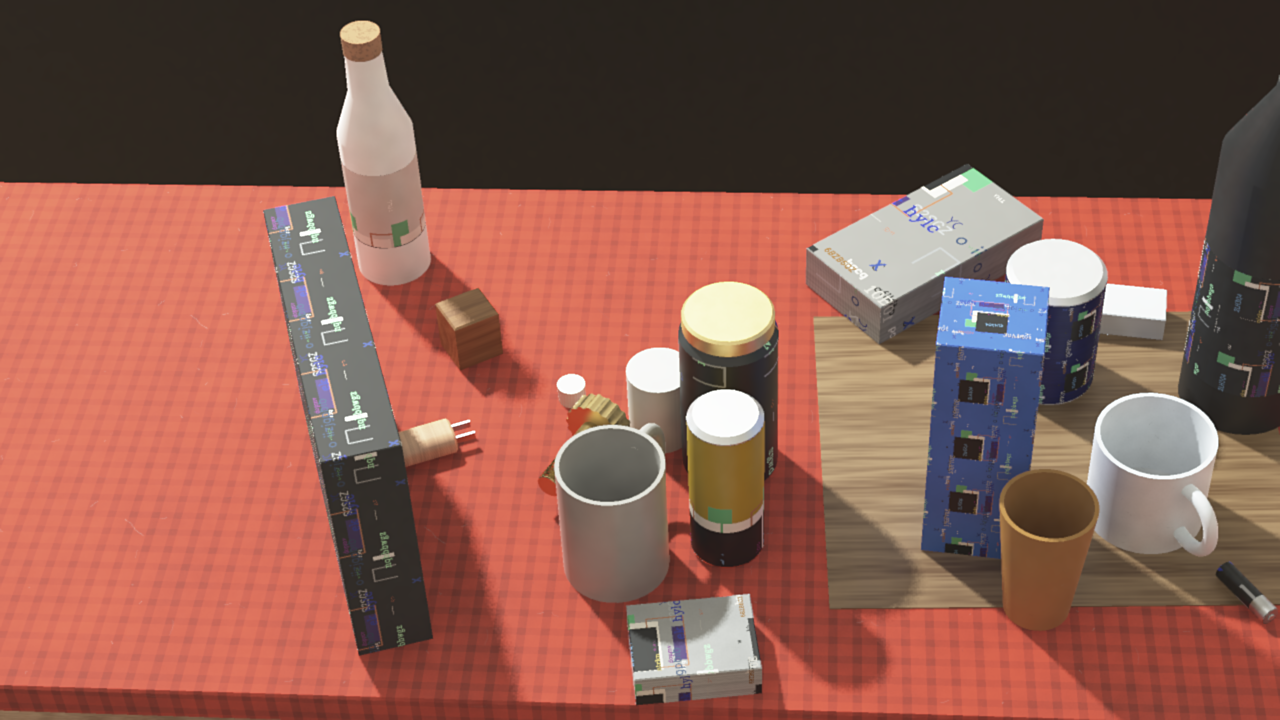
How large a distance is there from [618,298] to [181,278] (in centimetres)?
36.6

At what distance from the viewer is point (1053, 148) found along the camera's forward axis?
217.3 centimetres

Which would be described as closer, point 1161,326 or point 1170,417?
point 1170,417

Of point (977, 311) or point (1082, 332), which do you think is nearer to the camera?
point (977, 311)

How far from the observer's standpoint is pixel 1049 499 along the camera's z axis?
1.500 meters

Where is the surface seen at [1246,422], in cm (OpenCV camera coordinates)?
(45.2, 4.7, 163.7)

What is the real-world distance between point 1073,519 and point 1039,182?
0.769m

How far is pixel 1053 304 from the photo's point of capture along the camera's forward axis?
1602 mm

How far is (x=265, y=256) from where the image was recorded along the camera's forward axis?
1.840 meters

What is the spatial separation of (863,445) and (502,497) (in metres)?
0.274

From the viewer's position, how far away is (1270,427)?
1646 millimetres

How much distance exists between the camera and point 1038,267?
1.626 m

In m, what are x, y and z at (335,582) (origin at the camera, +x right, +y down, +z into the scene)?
(-0.219, 0.160, 1.576)

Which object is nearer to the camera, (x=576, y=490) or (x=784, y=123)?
(x=576, y=490)

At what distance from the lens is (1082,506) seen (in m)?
1.483

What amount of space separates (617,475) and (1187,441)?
41.1 cm

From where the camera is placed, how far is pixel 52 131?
224.5cm
